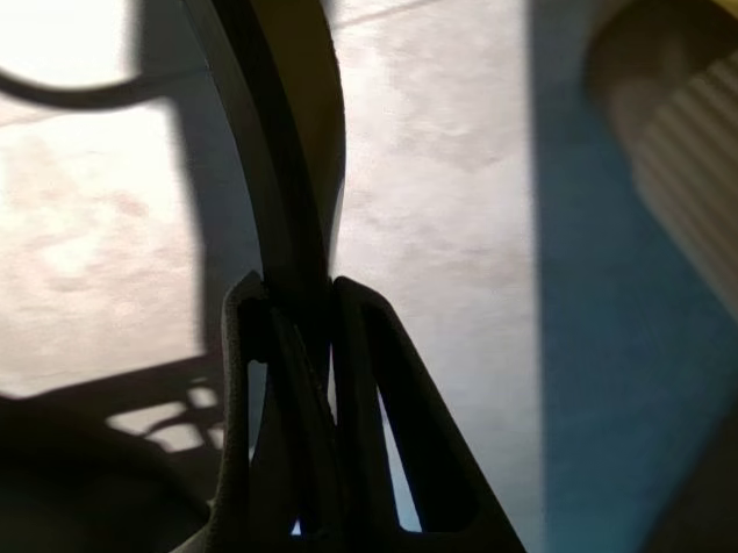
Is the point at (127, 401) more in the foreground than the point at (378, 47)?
no
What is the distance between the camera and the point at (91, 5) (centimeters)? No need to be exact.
46
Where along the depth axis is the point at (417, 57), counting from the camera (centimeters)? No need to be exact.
52
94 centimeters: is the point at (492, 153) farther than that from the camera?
no
